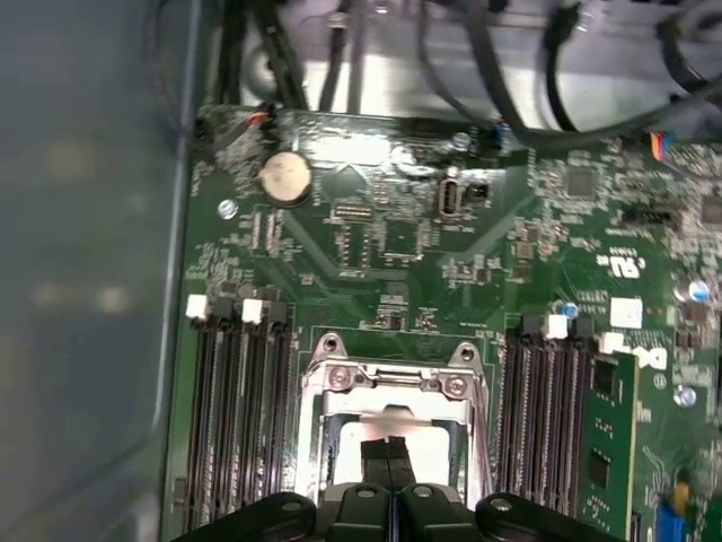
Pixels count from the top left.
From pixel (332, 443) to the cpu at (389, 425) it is 24 millimetres.
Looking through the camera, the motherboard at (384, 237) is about 185 millimetres away.
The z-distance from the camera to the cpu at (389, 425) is 174 millimetres.
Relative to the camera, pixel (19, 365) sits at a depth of 98 millimetres.
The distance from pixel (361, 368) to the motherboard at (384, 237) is 54 millimetres.
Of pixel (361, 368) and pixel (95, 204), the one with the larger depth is pixel (361, 368).
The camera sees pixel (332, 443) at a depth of 178 millimetres.
